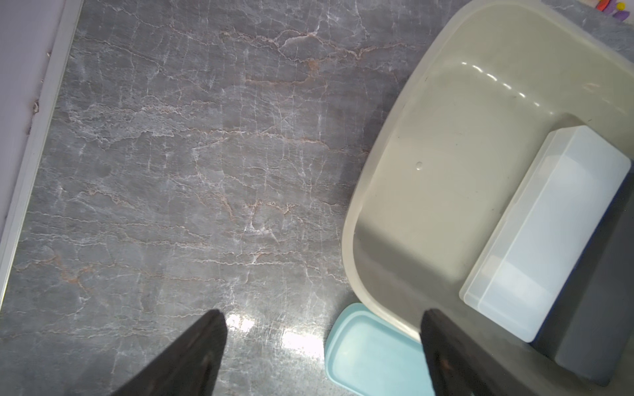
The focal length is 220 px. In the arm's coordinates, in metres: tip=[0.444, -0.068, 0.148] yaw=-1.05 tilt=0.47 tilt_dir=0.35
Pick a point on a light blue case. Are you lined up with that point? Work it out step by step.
Light blue case: pixel (375, 360)
Going straight down, the gripper lands at: (308, 246)
Error right in the picture ≈ 0.065 m
Error up in the picture ≈ -0.105 m
Picture right, in the arm's axes = (cos(yaw), sin(yaw)) = (cos(-1.05), sin(-1.05)) = (0.498, -0.867)
Picture up, in the arm's axes = (-sin(yaw), cos(yaw)) = (0.867, 0.498)
Move = error right × picture right + error up × picture up = 0.065 × (0.498, -0.867) + (-0.105) × (0.867, 0.498) = (-0.059, -0.109) m
New position = tip + move = (0.444, -0.068) + (-0.059, -0.109) = (0.385, -0.177) m
Distance to move = √((-0.059)² + (-0.109)²) = 0.124 m
Lined up (within 0.02 m)? 0.124 ≥ 0.02, so no
